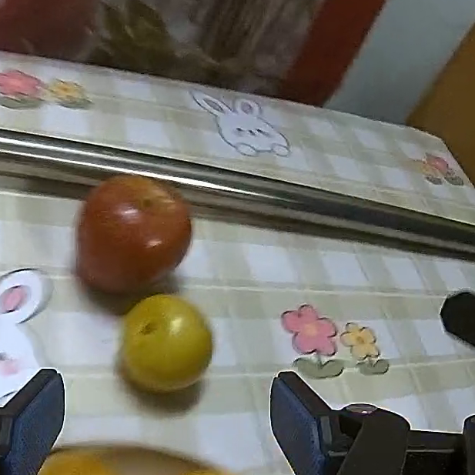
Wider than 10 centimeters? I mean the yellow plum near <166, 342>.
A: No B: Yes
-> A
How far is it from the fruit plate near <97, 451> over to the yellow plum near <166, 342>?
A: 14.2 centimeters B: 6.5 centimeters
-> B
Hey, how wide's the red apple near <132, 234>?
A: 1.5 centimeters B: 2.4 centimeters C: 6.1 centimeters D: 3.8 centimeters
-> C
Order the yellow plum near <166, 342> and the fruit plate near <97, 451> by distance to the camera: which is closest?
A: the yellow plum B: the fruit plate
-> B
